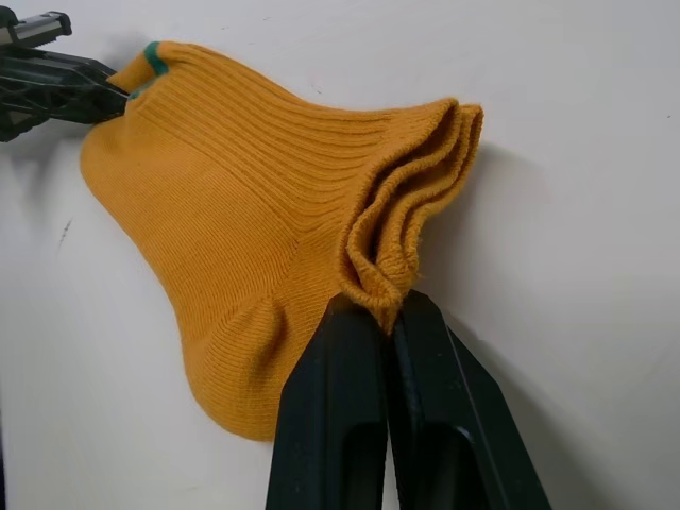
What is the distance between the camera and the spot at pixel (642, 488)? 7.5 cm
Not the pixel distance, the real one: how far is the spot at pixel (358, 333) from the spot at pixel (423, 179)? 4.2 cm
what depth is the spot at pixel (158, 68) at 18.8 cm
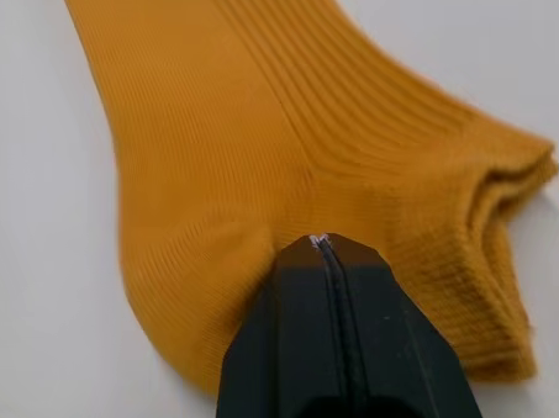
What is the distance between the camera and the spot at pixel (247, 237)? 10.2 cm
Not the pixel distance, the real one: how far is the spot at pixel (243, 58) from the spot at pixel (168, 403)? 9.4 cm
what depth is the spot at pixel (156, 170) at 11.7 cm
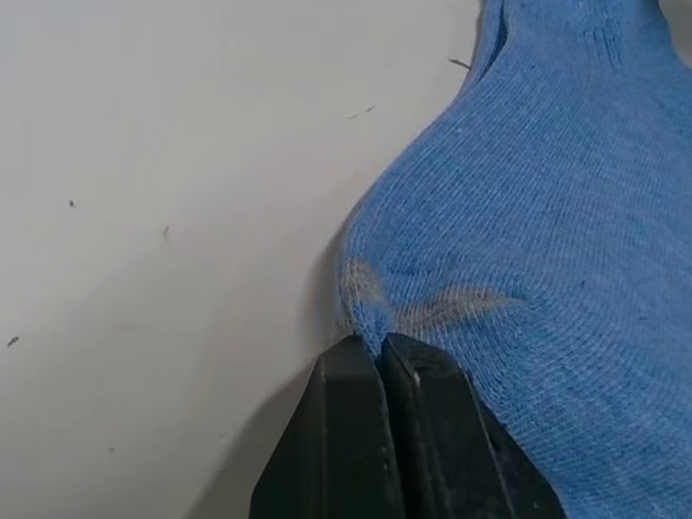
What is the distance between the camera and the spot at pixel (672, 348)? 12.4 cm
Not the pixel distance, the real one: how far is the spot at pixel (127, 431) from the spot at pixel (283, 297)? 3.5 cm
what depth is the spot at pixel (127, 431) at 9.1 cm
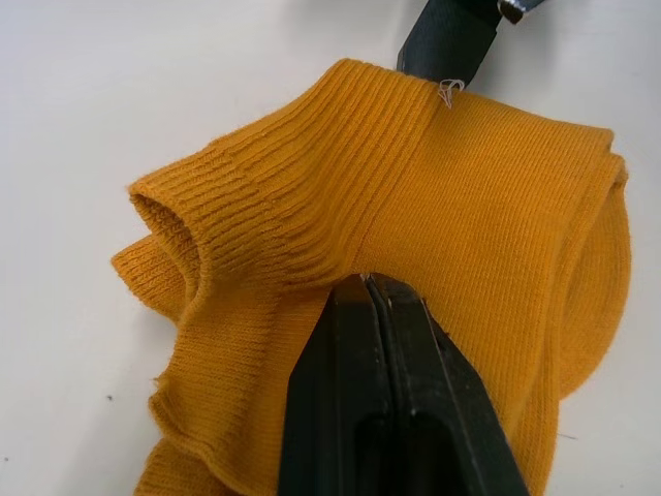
What is the distance between the camera and the spot at pixel (384, 291)? 7.8 cm
Not the pixel distance, the real one: how far is the spot at pixel (384, 291) from the spot at pixel (482, 358)? 2.7 cm
what depth is the spot at pixel (123, 436) at 8.8 cm
